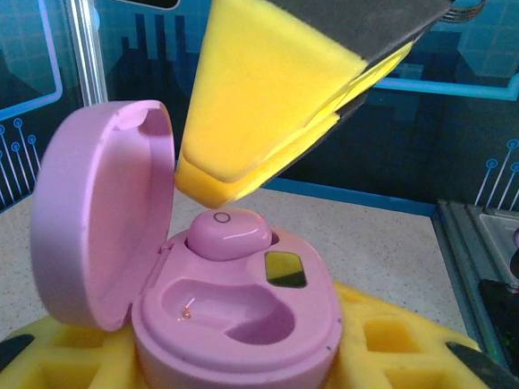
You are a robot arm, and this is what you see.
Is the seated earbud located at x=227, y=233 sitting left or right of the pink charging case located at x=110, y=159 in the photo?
right
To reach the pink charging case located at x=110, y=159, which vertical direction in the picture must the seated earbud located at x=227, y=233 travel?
up
